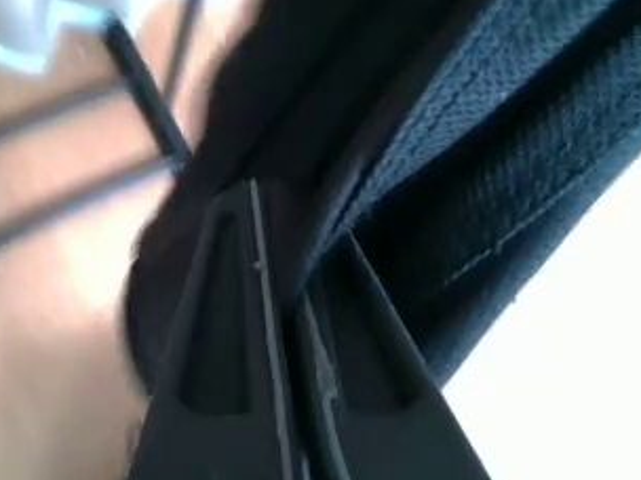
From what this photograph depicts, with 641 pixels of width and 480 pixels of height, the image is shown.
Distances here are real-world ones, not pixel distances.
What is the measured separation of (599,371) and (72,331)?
38.08 inches

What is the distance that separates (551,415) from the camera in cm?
132.0

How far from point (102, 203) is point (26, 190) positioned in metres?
0.127

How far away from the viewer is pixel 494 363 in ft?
4.296

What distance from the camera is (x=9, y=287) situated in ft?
3.446

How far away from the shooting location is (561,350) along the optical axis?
1362 millimetres

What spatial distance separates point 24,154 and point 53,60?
187mm

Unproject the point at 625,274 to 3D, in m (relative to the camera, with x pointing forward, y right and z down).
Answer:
(1.452, 0.587, 0.068)

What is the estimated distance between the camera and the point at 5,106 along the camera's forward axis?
111.8 centimetres

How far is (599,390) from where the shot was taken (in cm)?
136.9

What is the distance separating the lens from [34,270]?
107.1 cm

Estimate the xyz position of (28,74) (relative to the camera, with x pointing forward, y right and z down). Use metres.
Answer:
(1.145, -0.509, -0.290)

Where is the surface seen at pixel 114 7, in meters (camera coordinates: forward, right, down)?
(1.149, -0.354, -0.402)

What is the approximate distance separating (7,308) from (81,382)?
16.7 centimetres

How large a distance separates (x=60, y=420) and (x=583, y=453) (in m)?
0.924

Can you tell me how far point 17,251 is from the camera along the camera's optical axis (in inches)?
42.04

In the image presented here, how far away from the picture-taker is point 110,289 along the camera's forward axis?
110.5 cm
